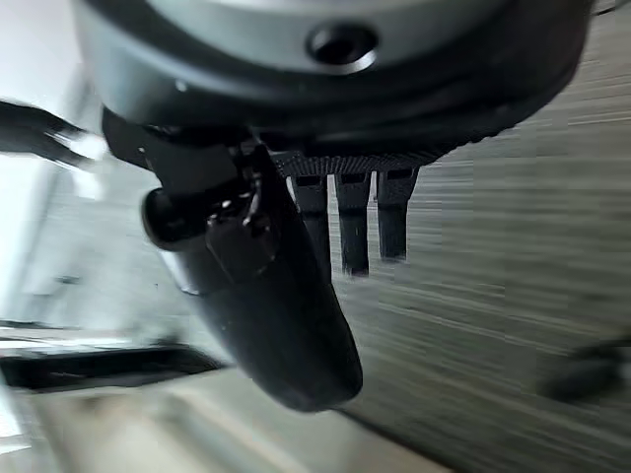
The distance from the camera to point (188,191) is 6.1 centimetres.
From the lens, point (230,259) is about 6.4 centimetres away.
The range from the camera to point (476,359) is 55.9 centimetres.
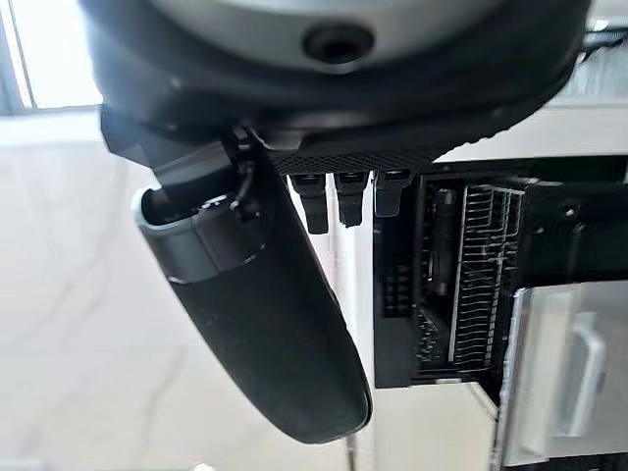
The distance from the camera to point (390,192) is 13.9 centimetres.
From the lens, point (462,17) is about 4.2 centimetres away.
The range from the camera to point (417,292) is 69.1 centimetres.
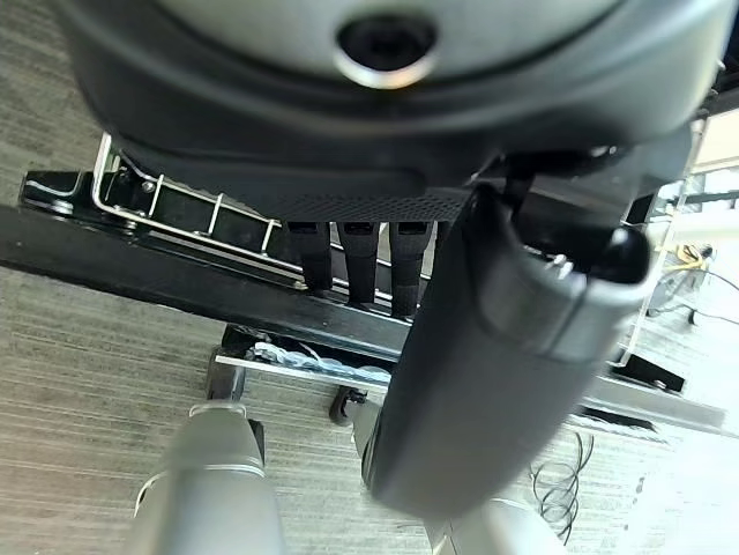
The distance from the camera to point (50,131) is 60.4 centimetres.
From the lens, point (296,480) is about 82.2 centimetres away.
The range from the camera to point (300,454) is 81.4 centimetres.
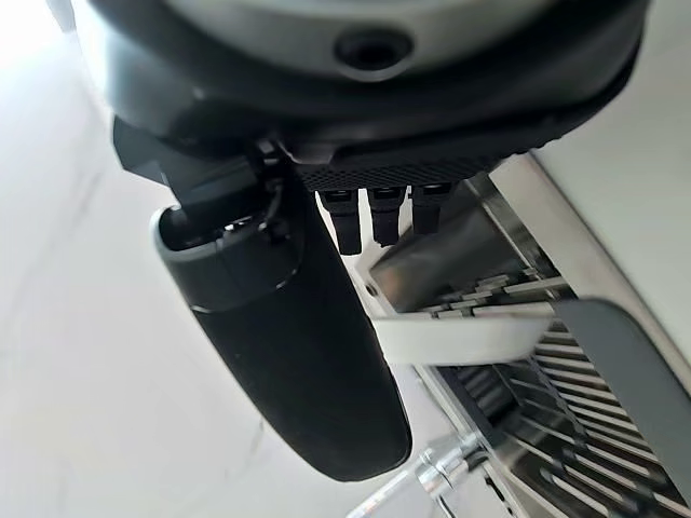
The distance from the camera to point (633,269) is 11.7 centimetres.
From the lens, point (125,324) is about 54.1 centimetres away.
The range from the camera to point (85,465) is 51.0 centimetres.
